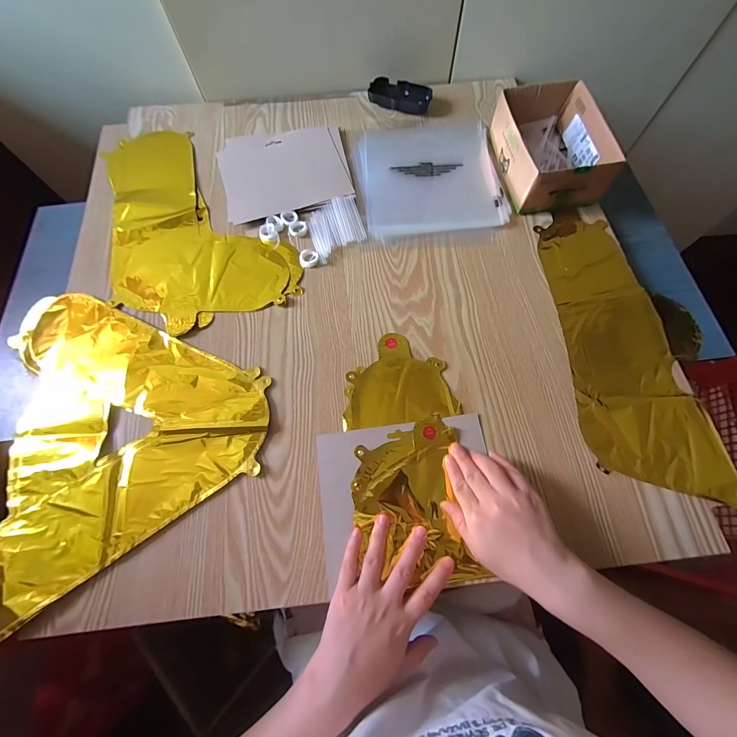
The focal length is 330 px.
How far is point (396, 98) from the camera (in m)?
0.575
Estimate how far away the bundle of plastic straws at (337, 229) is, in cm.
49.2
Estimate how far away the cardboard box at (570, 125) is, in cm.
49.4
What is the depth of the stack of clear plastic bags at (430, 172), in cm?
52.3
